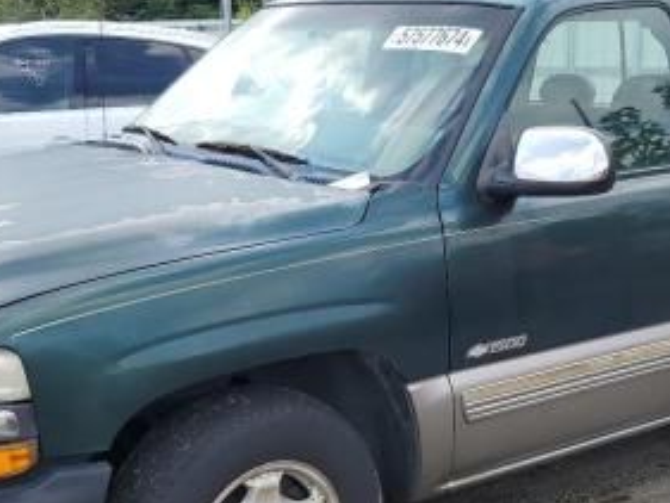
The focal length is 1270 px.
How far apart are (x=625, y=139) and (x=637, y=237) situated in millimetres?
366

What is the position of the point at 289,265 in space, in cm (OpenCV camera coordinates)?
(-12, 4, 334)

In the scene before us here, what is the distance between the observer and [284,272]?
10.9 feet

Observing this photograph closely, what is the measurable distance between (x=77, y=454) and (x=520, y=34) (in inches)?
76.4

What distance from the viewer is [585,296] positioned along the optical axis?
4.01 metres

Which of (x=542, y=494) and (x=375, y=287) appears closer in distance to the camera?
(x=375, y=287)

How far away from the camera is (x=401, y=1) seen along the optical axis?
442 cm

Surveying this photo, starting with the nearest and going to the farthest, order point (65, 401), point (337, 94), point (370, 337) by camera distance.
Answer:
1. point (65, 401)
2. point (370, 337)
3. point (337, 94)

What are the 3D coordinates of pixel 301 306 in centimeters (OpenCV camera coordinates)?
(-9, 14, 334)

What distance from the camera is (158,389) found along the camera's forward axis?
308 centimetres

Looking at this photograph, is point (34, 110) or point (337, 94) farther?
point (34, 110)

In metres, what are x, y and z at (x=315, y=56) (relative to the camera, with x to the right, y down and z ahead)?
(-0.06, -0.67, 4.44)

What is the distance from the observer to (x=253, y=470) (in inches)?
129

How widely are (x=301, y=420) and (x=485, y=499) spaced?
1709mm

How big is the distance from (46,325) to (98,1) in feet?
165

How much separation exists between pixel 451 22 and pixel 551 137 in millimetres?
705

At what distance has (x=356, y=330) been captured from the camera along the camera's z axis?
11.3ft

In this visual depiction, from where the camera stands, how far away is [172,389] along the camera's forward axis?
10.2ft

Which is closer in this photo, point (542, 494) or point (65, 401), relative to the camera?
point (65, 401)

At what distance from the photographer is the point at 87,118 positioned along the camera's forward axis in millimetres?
8144

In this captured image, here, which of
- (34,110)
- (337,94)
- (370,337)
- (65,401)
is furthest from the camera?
(34,110)

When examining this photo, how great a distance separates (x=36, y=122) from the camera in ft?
25.9

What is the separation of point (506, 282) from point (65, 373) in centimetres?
143
